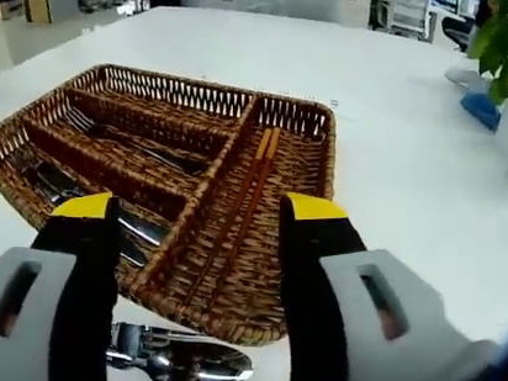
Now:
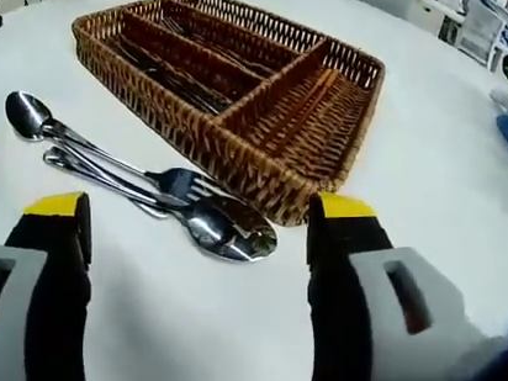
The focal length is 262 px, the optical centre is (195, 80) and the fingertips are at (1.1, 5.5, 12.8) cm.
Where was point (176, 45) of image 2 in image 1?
[83, 159]
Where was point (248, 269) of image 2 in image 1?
out of view
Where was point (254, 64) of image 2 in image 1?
[179, 152]
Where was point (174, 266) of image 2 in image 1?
out of view
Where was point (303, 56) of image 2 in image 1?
[233, 137]
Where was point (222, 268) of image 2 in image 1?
out of view
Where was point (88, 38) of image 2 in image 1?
out of view
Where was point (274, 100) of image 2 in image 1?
[209, 203]
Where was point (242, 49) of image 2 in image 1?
[161, 137]
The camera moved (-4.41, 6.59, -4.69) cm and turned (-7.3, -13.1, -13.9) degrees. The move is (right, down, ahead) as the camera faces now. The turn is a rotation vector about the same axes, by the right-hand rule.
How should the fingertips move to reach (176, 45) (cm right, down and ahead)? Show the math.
In image 1: (83, 159)
Lens distortion: too large to triangulate
Estimated depth ≈ 30.6 cm
Right of the camera = (x − centre x) × depth ÷ focal length = (176 − 195) × 30.6 ÷ 262 = -2.2 cm
Down from the camera = (y − centre y) × depth ÷ focal length = (45 − 80) × 30.6 ÷ 262 = -4.1 cm
Offset = (right, down, depth) − fingertips = (-2.2, -4.1, 30.6) − (1.1, 5.5, 12.8) = (-3.3, -9.6, 17.8) cm
Between the fingers? no
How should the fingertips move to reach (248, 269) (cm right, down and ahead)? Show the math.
In image 1: out of view, so can't triangulate
Estimated depth ≈ 13.6 cm
Right of the camera ≈ 3.5 cm
Down from the camera ≈ 12.4 cm
Offset = (right, down, depth) − fingertips = (3.5, 12.4, 13.6) − (1.1, 5.5, 12.8) = (2.4, 6.9, 0.8) cm
Between the fingers? no
